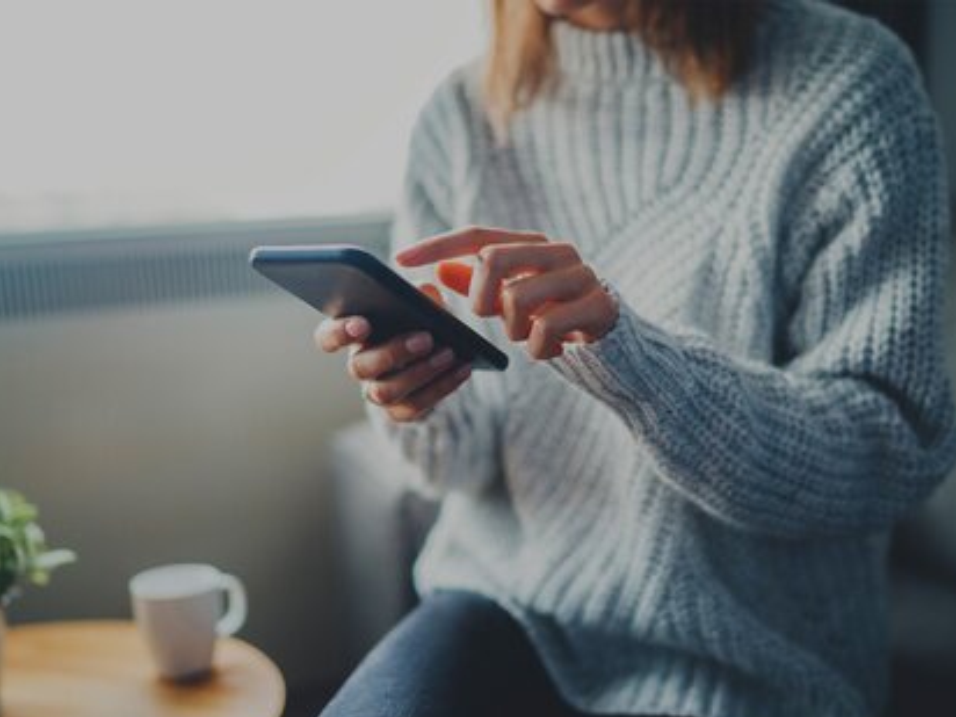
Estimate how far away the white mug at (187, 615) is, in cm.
93.8
